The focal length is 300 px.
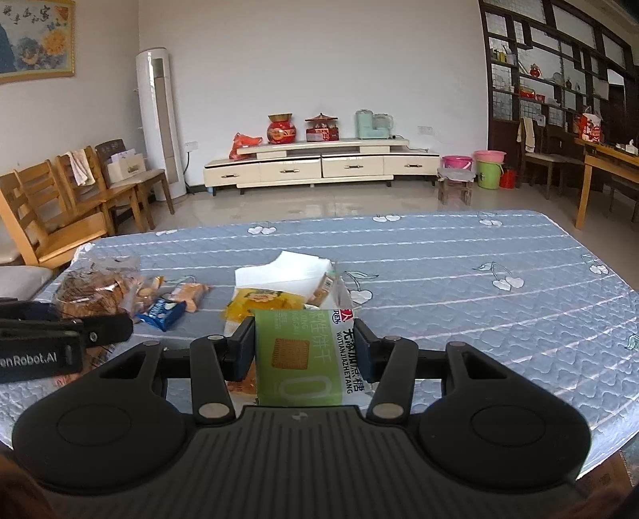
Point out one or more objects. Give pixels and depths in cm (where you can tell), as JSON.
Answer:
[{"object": "green cracker packet", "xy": [303, 355], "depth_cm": 11.9}, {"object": "white open box", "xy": [288, 271], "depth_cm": 45.1}, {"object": "blue quilted table", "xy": [479, 279], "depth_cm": 41.6}, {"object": "tall white air conditioner", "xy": [159, 123], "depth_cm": 223.7}, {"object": "TV cabinet", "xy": [319, 166], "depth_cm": 249.9}, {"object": "yellow snack pack", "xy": [259, 302]}]

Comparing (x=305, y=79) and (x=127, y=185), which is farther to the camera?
(x=305, y=79)

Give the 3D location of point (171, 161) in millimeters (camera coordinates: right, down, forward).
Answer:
(-1291, -909, 2475)

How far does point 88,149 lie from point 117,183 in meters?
0.380

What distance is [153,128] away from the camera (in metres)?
2.238

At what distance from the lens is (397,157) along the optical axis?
2458 mm

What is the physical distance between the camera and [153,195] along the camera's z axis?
2474 millimetres

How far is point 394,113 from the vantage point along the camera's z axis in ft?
7.946

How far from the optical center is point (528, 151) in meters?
2.251

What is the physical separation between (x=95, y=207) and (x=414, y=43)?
2.859 metres

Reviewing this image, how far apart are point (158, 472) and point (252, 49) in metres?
2.891

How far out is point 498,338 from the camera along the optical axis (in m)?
0.303

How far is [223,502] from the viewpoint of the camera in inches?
1.29

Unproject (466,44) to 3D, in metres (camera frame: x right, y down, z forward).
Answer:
(1.492, -2.029, 1.982)

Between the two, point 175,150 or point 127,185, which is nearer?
point 127,185

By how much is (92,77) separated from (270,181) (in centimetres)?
187.1

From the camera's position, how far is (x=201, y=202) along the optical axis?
100.82 inches
